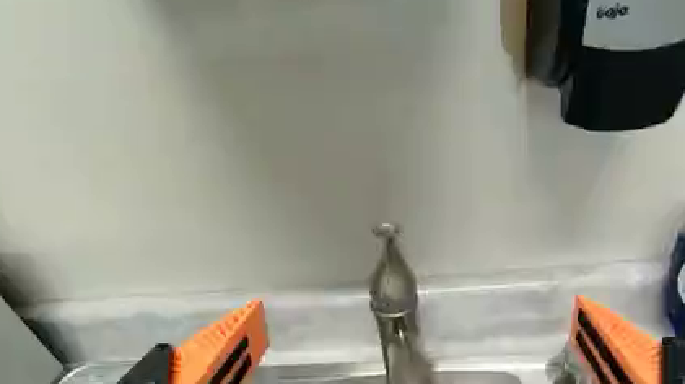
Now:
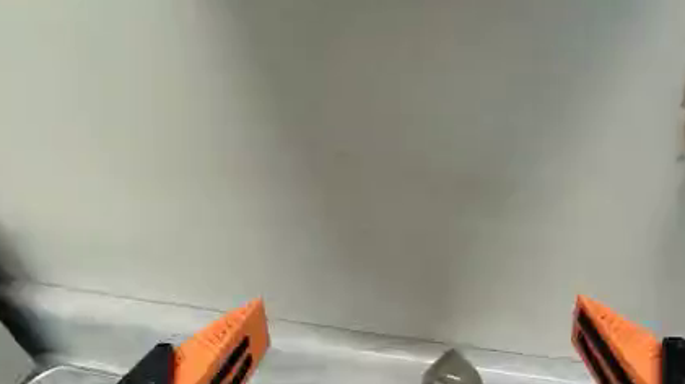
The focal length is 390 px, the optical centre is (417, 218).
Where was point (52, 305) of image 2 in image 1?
[79, 314]
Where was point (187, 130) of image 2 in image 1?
[168, 137]
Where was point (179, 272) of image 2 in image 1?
[178, 261]
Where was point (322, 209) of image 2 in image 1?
[280, 180]
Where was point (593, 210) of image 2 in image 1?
[472, 140]
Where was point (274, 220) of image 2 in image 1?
[245, 198]
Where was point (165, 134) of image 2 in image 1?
[151, 143]
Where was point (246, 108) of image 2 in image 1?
[208, 111]
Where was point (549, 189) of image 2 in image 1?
[437, 130]
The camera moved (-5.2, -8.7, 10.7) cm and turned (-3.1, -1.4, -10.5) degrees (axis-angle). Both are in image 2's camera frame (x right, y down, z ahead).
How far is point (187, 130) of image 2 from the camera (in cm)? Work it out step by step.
Match in image 1: (168, 137)
Lens distortion: small
Without the rotation = (168, 137) rotated by (3.1, 1.4, 10.5) degrees = (198, 73)
Parallax in y = 73 - 130 = -57 px
Pixels from centre = 73 - 218 = -145 px
Depth = (focal length * move down - pixels from centre * move ahead) / parallax = (390 * (-8.7) - (-145) * 10.7) / (-57) = (-3393 - (-1551.5)) / (-57) = -1841.5 / (-57) = 32.3 cm
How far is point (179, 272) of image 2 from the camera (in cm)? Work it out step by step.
Match in image 1: (178, 261)
Lens distortion: small
Without the rotation = (178, 261) rotated by (3.1, 1.4, 10.5) degrees = (189, 197)
Parallax in y = 197 - 272 = -75 px
Pixels from centre = 197 - 218 = -21 px
Depth = (focal length * move down - pixels from centre * move ahead) / parallax = (390 * (-8.7) - (-21) * 10.7) / (-75) = (-3393 - (-224.7)) / (-75) = -3168.3 / (-75) = 42.2 cm
